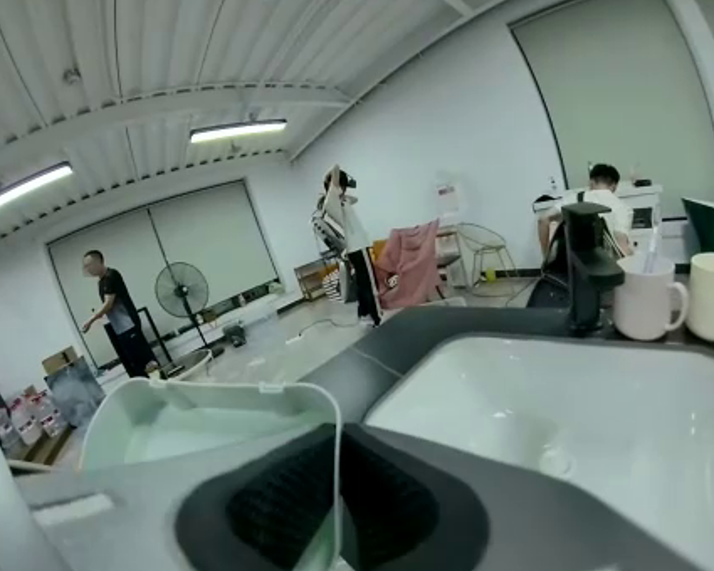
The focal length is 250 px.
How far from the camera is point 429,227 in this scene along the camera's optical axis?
2.309 meters

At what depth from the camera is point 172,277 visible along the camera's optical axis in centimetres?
297.9

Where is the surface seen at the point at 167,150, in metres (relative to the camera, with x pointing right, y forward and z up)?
(-2.487, 2.667, 1.845)

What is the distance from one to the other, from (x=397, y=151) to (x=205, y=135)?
7.451 feet

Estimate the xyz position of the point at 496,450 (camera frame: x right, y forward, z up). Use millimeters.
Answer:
(141, 206, -161)

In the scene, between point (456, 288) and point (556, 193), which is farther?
point (456, 288)

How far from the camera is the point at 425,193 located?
3.010 m

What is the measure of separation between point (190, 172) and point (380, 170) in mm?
3031

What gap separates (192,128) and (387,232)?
2941 millimetres

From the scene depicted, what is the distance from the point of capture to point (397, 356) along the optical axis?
0.432 metres

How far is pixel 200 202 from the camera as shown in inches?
147.71

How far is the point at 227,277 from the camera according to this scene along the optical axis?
4078 mm

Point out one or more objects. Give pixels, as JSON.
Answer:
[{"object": "black faucet", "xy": [582, 267]}, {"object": "box", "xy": [199, 429]}]

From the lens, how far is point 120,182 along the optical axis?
2.687m

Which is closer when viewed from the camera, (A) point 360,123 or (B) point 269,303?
(A) point 360,123

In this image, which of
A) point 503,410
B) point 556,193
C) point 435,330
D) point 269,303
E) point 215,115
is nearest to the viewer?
point 503,410

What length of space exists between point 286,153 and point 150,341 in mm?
4067

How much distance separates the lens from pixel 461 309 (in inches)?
21.05
